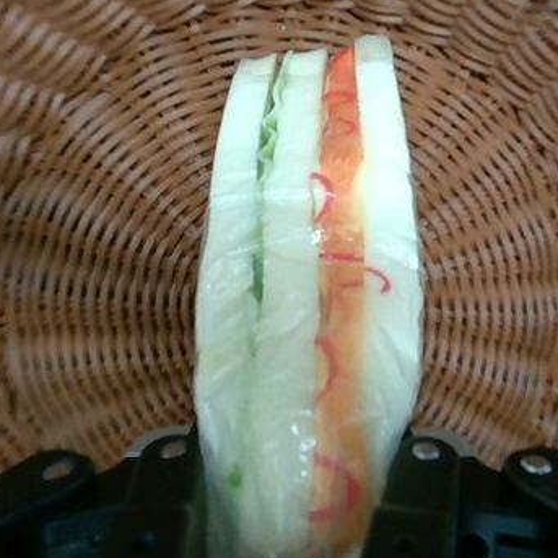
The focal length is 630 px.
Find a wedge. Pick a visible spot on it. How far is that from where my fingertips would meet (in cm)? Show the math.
Where the fingertips would meet: pixel (310, 401), depth ≈ 16.3 cm
Wedge: pixel (306, 305), depth ≈ 13.4 cm
Ahead = object depth − fingertip depth = 13.4 − 16.3 = -2.9 cm
Right of the fingertips ≈ 0.1 cm
Down from the fingertips ≈ -3.0 cm
Distance = √(ahead² + right² + down²) = √((-2.9)² + 0.1² + (-3.0)²) = 4.2 cm
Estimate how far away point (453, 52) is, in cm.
23.6
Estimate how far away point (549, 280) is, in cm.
24.7
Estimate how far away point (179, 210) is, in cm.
23.3
